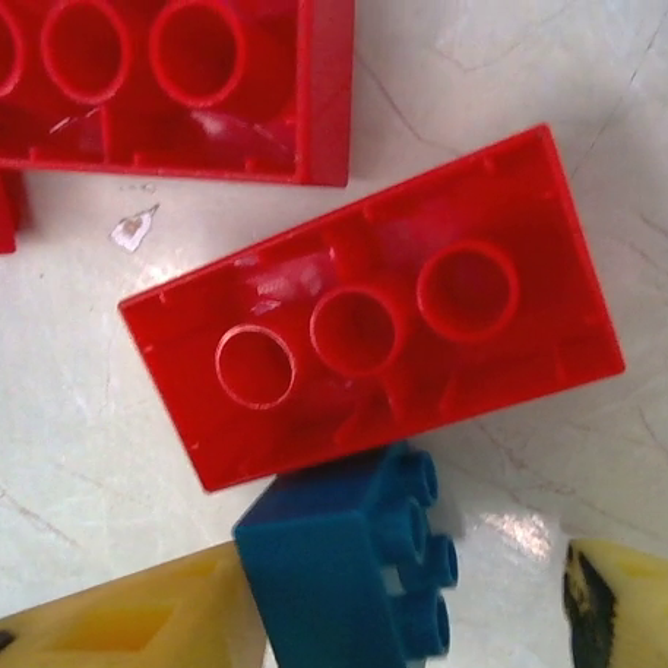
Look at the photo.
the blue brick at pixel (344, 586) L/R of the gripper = left
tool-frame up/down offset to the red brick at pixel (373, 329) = 1.5 inches up
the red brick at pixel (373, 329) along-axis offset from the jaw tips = 0.3 inches
